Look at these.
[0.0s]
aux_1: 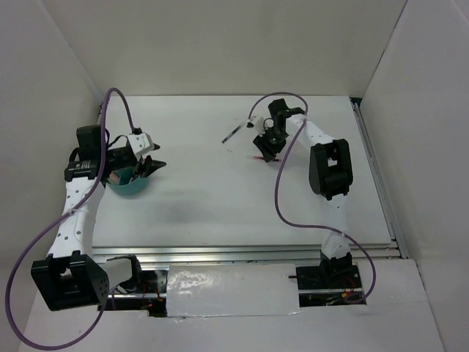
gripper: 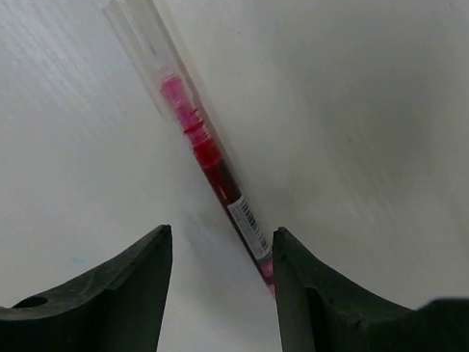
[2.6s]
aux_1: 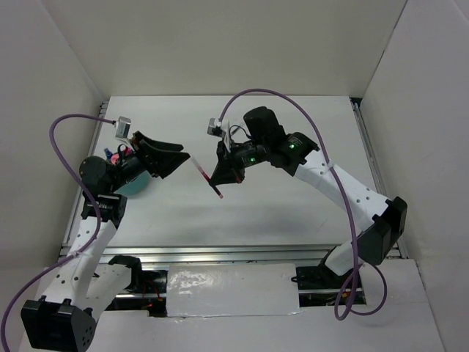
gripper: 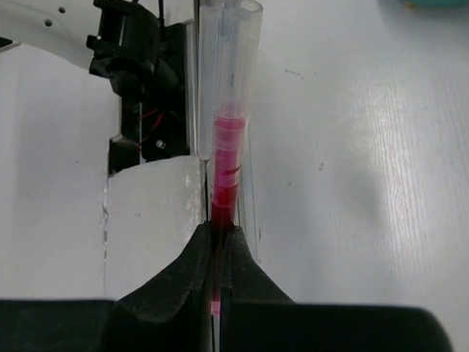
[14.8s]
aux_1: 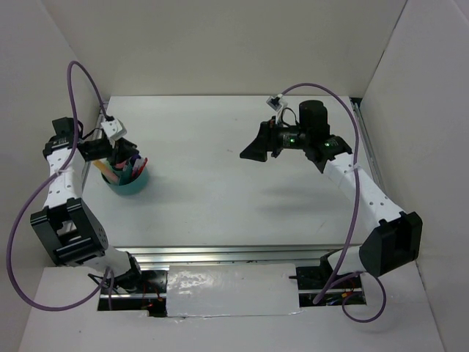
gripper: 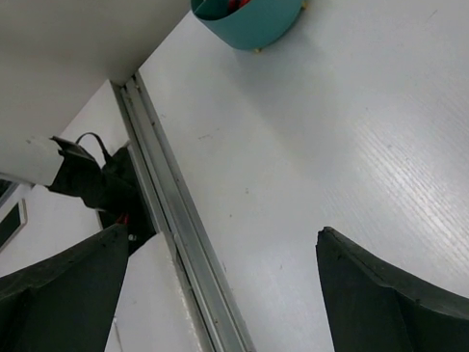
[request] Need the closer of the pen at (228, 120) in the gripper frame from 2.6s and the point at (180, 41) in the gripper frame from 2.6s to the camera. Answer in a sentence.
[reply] In the comparison between the pen at (228, 120) in the gripper frame from 2.6s and the point at (180, 41) in the gripper frame from 2.6s, the closer to the camera is the pen at (228, 120) in the gripper frame from 2.6s.
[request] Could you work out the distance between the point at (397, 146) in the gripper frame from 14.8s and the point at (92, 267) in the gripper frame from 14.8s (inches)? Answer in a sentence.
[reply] The point at (92, 267) in the gripper frame from 14.8s lies at a distance from the point at (397, 146) in the gripper frame from 14.8s of about 14.3 in.
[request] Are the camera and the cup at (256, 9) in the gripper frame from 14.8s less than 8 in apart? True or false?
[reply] False.
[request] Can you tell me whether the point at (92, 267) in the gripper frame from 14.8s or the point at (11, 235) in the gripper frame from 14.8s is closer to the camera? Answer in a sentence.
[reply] Of the point at (11, 235) in the gripper frame from 14.8s and the point at (92, 267) in the gripper frame from 14.8s, the one nearer the lens is the point at (92, 267) in the gripper frame from 14.8s.
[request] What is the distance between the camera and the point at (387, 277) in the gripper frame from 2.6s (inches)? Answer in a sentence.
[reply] The camera sees the point at (387, 277) in the gripper frame from 2.6s at a depth of 14.8 in.
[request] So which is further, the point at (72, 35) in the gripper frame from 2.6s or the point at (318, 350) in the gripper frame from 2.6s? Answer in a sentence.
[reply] Checking the point at (72, 35) in the gripper frame from 2.6s against the point at (318, 350) in the gripper frame from 2.6s, the farther from the camera turns out to be the point at (72, 35) in the gripper frame from 2.6s.
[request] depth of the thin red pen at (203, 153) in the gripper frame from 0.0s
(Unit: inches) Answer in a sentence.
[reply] The photo places the thin red pen at (203, 153) in the gripper frame from 0.0s at a depth of 5.6 in.
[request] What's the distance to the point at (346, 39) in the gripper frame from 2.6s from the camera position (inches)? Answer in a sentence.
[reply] The estimated depth of the point at (346, 39) in the gripper frame from 2.6s from the camera is 18.0 in.
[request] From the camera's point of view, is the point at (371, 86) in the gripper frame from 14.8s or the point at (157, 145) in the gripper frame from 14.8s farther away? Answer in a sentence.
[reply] Of the pair the point at (157, 145) in the gripper frame from 14.8s and the point at (371, 86) in the gripper frame from 14.8s, the one farther out is the point at (157, 145) in the gripper frame from 14.8s.
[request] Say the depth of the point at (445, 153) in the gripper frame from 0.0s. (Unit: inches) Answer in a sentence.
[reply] From the lens, the point at (445, 153) in the gripper frame from 0.0s is about 5.6 in away.
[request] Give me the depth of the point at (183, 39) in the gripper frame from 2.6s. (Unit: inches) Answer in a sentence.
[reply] The distance from the camera to the point at (183, 39) in the gripper frame from 2.6s is 21.2 in.
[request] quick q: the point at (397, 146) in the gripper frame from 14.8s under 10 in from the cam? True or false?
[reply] False.
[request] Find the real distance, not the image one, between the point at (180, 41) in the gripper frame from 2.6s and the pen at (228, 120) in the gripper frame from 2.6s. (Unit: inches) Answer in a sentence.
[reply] The segment joining the point at (180, 41) in the gripper frame from 2.6s and the pen at (228, 120) in the gripper frame from 2.6s has a length of 18.6 in.
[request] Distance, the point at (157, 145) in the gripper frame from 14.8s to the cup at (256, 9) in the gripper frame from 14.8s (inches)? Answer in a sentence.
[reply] The real-world distance between the point at (157, 145) in the gripper frame from 14.8s and the cup at (256, 9) in the gripper frame from 14.8s is approximately 11.1 in.
